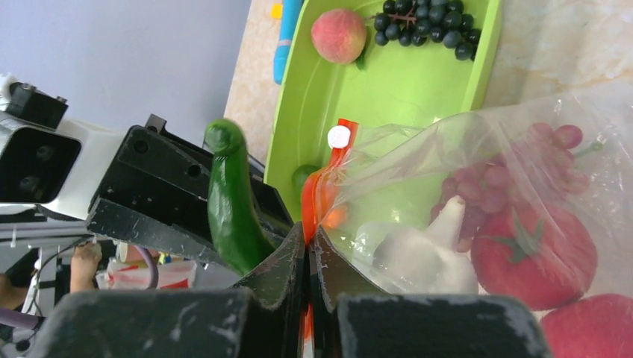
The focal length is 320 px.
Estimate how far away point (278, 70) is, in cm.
54.8
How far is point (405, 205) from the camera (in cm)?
27.3
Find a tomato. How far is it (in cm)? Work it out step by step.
Position in the image: (533, 253)
Opposite edges: (474, 266), (596, 250)
Size in the image = sqrt((596 - 474)^2 + (266 - 250)^2) = 123 px
Physical size ≈ 10.3 cm
Depth = focal length * physical size / size in the image = 320 * 10.3 / 123 = 26.8 cm
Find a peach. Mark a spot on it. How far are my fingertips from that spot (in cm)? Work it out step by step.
Where the fingertips would meet: pixel (308, 226), depth ≈ 14.9 cm
Peach: pixel (339, 30), depth ≈ 42.2 cm
Forward = object depth - fingertip depth = 42.2 - 14.9 = 27.3 cm
Right of the fingertips ≈ 3.3 cm
Down from the fingertips ≈ -21.9 cm
Straight-line distance = sqrt(forward^2 + right^2 + down^2) = sqrt(27.3^2 + 3.3^2 + (-21.9)^2) = 35.2 cm
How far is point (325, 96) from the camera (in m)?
0.510
